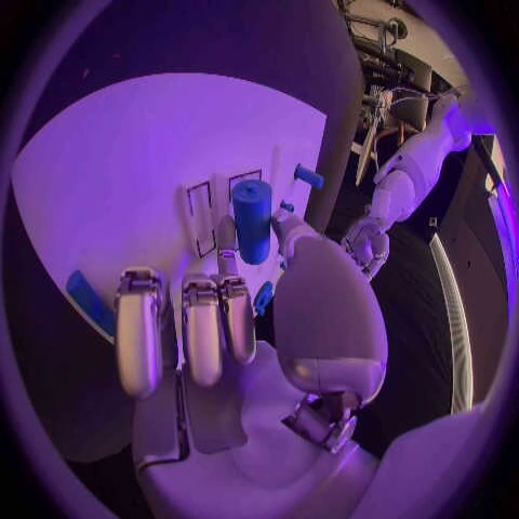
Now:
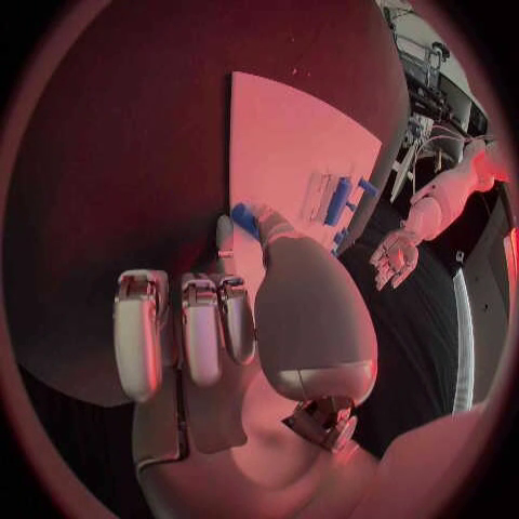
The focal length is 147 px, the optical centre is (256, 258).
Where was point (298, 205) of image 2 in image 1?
[175, 242]
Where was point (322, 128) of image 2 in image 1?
[172, 113]
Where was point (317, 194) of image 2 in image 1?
[196, 216]
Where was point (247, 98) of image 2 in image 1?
out of view
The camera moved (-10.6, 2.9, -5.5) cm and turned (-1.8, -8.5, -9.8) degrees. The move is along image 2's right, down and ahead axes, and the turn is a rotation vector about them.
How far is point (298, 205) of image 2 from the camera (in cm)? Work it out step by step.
In image 1: (175, 242)
Lens distortion: too large to triangulate
Depth ≈ 18.2 cm
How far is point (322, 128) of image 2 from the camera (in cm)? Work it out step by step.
In image 1: (172, 113)
Lens distortion: too large to triangulate
Depth ≈ 12.9 cm
